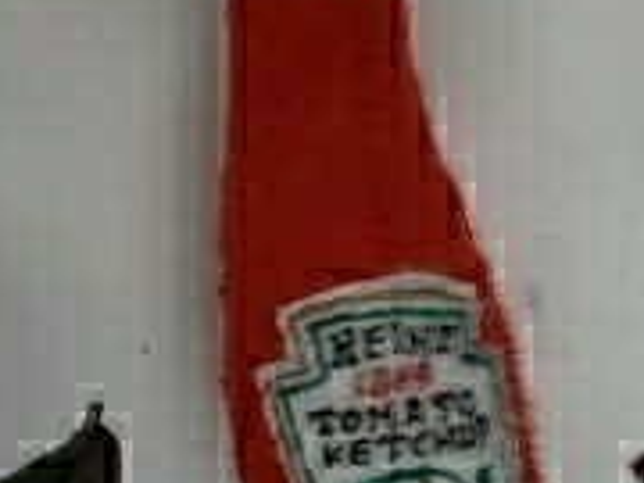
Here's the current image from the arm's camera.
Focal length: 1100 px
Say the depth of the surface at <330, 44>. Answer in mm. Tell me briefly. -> The depth is 264 millimeters.
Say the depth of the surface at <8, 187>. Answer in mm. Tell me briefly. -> The depth is 283 millimeters.
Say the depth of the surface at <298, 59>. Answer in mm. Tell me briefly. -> The depth is 262 millimeters.
